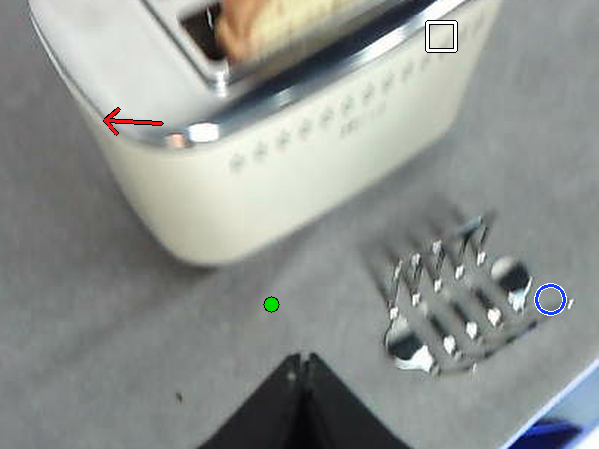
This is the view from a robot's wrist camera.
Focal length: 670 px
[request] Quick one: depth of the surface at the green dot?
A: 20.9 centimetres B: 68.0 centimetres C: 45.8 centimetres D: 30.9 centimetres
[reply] C
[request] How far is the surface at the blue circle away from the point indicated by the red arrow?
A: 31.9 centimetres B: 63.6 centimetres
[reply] A
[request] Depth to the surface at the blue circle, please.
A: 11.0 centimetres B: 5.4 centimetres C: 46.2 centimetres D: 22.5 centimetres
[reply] C
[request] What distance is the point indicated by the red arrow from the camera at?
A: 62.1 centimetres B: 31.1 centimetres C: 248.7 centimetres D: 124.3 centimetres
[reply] B
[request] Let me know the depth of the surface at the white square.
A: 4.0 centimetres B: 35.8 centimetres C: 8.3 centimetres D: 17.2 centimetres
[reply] B
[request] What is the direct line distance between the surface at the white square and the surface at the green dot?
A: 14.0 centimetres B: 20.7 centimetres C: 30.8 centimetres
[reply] B
